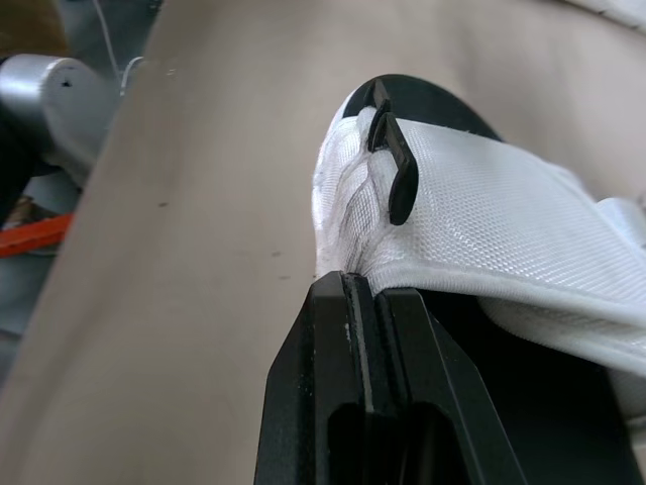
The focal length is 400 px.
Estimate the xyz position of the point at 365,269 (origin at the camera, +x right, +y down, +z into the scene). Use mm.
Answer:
(9, 5, 85)

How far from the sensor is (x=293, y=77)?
0.200 metres

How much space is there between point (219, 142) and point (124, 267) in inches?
2.60

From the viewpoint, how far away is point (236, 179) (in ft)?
0.516

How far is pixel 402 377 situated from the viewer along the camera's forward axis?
0.200 feet

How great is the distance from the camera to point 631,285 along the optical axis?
10.3cm

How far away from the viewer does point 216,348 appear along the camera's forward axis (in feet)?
0.396

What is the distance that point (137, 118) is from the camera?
163 mm

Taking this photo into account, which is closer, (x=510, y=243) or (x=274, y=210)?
(x=510, y=243)

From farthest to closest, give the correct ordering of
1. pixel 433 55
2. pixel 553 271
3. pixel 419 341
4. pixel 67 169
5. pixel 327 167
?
pixel 67 169
pixel 433 55
pixel 327 167
pixel 553 271
pixel 419 341

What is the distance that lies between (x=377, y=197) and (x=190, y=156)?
0.314 feet

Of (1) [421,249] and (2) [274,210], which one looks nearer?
(1) [421,249]

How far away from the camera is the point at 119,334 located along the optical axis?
0.117m

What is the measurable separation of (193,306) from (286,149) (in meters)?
0.081

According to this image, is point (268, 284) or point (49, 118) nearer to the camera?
point (268, 284)

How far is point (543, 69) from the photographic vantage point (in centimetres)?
27.6

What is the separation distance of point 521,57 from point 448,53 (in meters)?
0.065

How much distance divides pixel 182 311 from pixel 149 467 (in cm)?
4.3

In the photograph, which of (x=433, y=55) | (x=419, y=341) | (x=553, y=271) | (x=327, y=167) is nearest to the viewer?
(x=419, y=341)

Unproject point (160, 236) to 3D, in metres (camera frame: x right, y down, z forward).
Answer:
(-0.057, -0.003, 0.137)

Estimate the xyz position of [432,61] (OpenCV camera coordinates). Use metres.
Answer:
(0.067, -0.113, 0.241)

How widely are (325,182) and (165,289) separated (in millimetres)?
63

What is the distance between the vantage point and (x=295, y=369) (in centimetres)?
6.3
